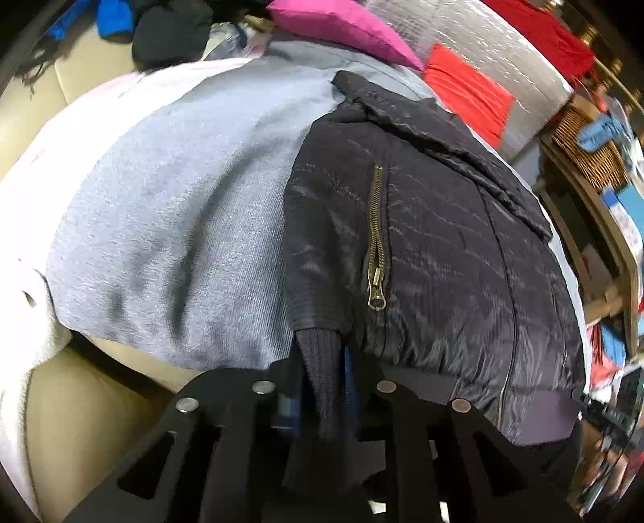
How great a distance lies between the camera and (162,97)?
207 mm

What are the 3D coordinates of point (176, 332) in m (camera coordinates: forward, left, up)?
(0.105, 0.070, -0.028)

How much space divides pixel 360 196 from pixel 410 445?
0.147m

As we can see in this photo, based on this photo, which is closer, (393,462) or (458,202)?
(393,462)

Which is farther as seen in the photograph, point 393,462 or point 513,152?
point 513,152

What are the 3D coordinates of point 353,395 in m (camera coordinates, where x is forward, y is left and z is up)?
(0.070, -0.011, -0.038)

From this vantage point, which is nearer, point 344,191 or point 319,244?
point 319,244

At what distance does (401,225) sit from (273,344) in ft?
0.380

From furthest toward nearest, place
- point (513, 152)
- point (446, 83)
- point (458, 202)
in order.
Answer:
point (513, 152) > point (446, 83) > point (458, 202)

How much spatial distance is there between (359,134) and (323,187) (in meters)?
0.100

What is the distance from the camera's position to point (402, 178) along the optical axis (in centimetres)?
19.2

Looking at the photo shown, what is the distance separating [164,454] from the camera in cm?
4.1

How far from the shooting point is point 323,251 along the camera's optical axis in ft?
0.378

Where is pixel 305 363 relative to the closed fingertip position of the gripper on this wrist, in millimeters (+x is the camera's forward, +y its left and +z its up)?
(-41, 5, 1)

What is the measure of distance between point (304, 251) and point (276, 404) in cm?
6.8

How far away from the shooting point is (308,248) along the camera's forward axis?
11.2 centimetres

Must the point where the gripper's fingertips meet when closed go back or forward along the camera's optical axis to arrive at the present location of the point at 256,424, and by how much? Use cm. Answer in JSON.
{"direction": "back", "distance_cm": 7.5}

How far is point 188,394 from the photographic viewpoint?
65mm

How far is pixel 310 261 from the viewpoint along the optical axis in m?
0.110

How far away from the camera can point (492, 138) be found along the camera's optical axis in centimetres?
58.4

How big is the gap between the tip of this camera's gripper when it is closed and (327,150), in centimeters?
12.7

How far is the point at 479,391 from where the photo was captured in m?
0.132

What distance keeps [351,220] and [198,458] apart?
0.453 ft

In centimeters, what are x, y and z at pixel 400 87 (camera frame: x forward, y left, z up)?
(37.2, -16.4, 37.9)

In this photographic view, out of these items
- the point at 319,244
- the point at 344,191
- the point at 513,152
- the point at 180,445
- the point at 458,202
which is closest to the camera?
the point at 180,445

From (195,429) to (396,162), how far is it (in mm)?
234

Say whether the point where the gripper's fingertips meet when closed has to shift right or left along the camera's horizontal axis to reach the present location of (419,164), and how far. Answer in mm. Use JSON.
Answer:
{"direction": "right", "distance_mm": 103}
